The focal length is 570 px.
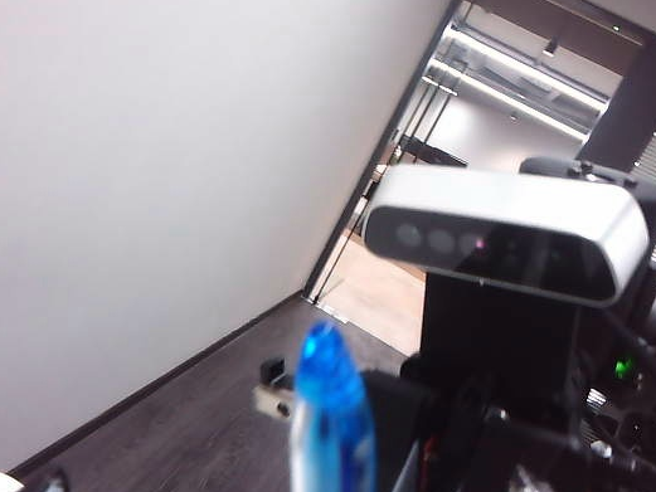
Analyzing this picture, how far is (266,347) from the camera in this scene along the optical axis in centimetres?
277.5

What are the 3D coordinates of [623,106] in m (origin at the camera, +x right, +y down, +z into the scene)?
(1.443, -0.681, 2.786)

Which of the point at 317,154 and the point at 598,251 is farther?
the point at 317,154

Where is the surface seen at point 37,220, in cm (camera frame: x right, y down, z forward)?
(-51.9, -4.5, 104.0)

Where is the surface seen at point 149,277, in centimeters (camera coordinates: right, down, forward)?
(-46.6, 8.2, 150.1)

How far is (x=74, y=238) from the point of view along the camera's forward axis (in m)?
1.16

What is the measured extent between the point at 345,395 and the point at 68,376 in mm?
1495

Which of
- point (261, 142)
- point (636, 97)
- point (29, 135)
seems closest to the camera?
point (29, 135)

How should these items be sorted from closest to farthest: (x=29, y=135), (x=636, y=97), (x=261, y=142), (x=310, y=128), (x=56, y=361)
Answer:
(x=29, y=135) < (x=56, y=361) < (x=261, y=142) < (x=310, y=128) < (x=636, y=97)

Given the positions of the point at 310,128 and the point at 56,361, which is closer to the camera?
the point at 56,361

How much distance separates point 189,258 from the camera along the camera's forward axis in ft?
5.37

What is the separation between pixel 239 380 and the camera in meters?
2.40

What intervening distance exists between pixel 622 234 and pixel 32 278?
1.15 m

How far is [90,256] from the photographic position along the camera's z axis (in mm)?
1228

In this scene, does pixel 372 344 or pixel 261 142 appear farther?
pixel 372 344

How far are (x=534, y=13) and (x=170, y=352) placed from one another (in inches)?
97.99

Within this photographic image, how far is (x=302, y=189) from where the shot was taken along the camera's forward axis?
2.16m

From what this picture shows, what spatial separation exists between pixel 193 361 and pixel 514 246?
2127 mm

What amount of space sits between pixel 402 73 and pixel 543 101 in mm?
1001

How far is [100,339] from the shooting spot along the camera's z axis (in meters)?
1.44

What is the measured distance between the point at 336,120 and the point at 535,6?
1.56 meters

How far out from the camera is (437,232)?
16.5 cm

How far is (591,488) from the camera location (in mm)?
165
